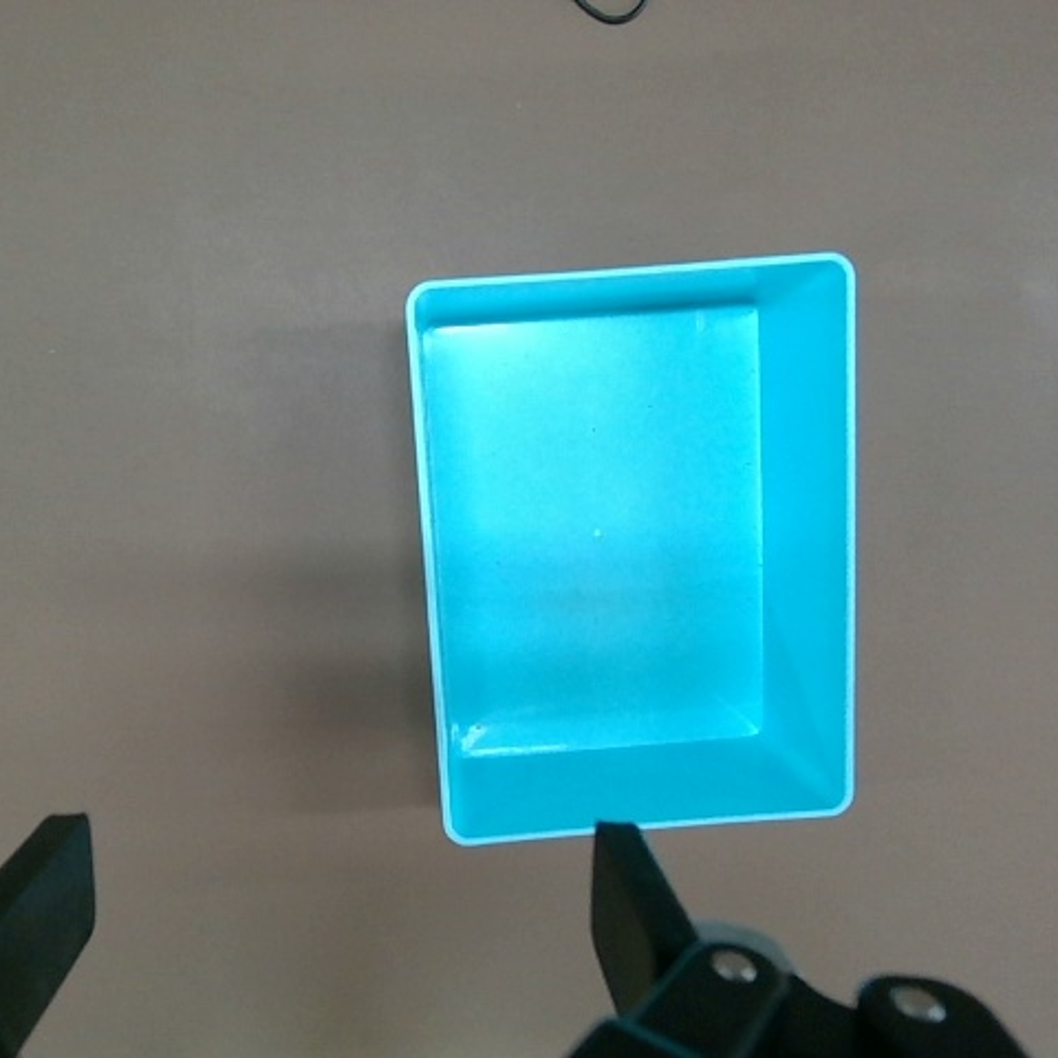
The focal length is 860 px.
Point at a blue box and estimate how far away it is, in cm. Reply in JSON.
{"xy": [638, 430], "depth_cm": 56.3}
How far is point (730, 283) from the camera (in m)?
0.50
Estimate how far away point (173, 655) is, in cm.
58.2
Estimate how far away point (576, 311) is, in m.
0.54
